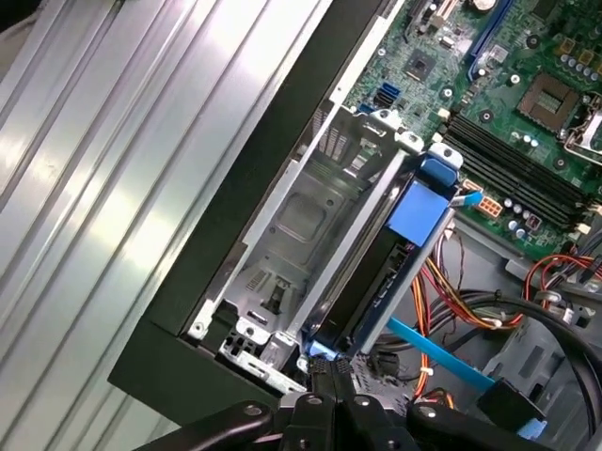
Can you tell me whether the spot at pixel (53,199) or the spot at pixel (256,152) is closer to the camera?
the spot at pixel (256,152)

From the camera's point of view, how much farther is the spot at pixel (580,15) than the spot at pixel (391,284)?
approx. 123 mm

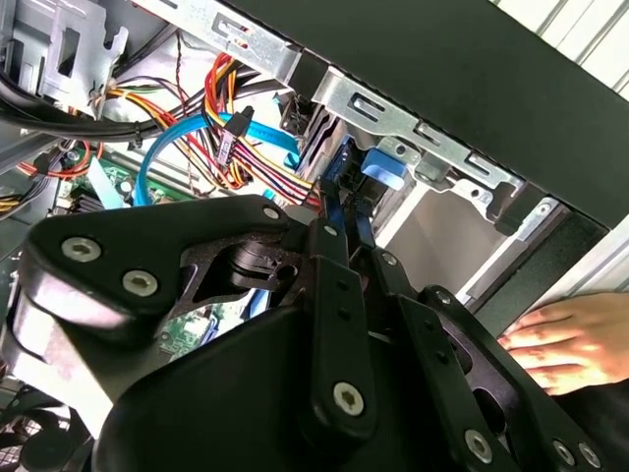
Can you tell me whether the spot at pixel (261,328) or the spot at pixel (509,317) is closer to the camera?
the spot at pixel (261,328)

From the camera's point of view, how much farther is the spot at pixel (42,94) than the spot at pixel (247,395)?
approx. 167 mm

